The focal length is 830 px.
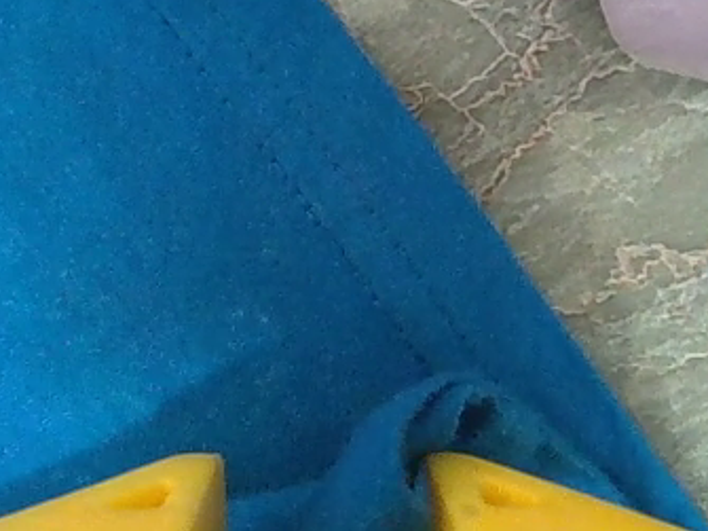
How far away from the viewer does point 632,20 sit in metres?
0.089

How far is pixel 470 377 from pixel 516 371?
0.011 metres

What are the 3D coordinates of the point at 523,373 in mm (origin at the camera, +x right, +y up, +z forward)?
(22, -14, 112)

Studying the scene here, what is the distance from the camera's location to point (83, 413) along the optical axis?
12.1 cm

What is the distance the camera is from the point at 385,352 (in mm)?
114

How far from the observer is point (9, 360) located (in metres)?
0.121

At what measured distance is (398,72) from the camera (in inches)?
4.29

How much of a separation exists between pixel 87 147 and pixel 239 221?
2.4cm

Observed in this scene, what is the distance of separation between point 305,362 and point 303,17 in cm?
4.7

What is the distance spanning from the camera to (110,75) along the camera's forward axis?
0.361ft

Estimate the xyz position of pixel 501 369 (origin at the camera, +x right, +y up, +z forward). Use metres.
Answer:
(0.020, -0.013, 0.113)

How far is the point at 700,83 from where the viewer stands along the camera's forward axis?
105mm

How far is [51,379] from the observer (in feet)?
0.394

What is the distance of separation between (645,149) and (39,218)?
83mm

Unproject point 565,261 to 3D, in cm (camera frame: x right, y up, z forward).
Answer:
(2.8, 0.1, 11.3)

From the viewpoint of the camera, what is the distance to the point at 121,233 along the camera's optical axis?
0.114 meters
